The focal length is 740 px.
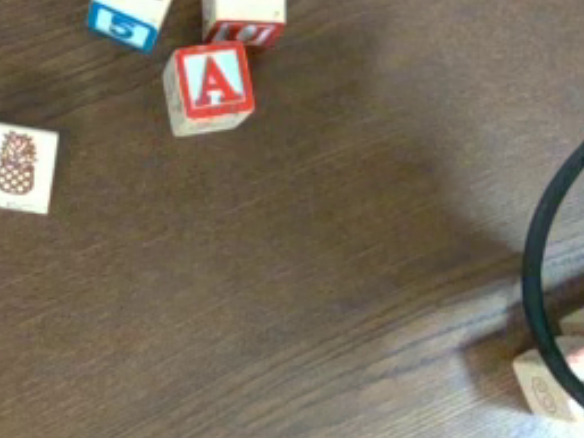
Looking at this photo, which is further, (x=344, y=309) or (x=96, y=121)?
(x=344, y=309)

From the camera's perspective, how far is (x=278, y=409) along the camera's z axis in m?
0.331

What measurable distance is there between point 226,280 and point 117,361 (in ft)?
0.200

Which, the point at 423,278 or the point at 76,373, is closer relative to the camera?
the point at 76,373

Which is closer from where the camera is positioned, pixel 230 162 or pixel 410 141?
pixel 230 162

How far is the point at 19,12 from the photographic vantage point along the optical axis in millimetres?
317

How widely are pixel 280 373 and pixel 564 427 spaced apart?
5.67 inches

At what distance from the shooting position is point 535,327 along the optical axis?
0.342 m

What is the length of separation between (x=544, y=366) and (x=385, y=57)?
16.0 centimetres

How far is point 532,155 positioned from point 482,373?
10.8cm

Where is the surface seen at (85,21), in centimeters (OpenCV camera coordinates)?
(-9.2, -8.8, 32.6)

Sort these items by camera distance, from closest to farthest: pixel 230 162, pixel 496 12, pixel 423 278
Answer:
1. pixel 230 162
2. pixel 423 278
3. pixel 496 12

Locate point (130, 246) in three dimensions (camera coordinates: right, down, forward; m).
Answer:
(-0.071, 0.012, 0.319)

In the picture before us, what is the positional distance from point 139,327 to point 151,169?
0.071 meters

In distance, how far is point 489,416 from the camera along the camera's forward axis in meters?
0.364

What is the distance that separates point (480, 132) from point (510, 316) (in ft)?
0.292

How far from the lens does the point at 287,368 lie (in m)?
0.335

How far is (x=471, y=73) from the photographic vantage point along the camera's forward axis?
15.11 inches

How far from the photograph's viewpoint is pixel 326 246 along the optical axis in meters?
0.349

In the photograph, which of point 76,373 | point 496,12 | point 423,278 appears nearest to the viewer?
point 76,373

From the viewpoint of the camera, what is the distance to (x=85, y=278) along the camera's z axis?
0.311 meters

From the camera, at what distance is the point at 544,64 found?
397 mm

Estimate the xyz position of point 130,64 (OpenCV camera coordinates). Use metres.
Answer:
(-0.073, -0.069, 0.330)
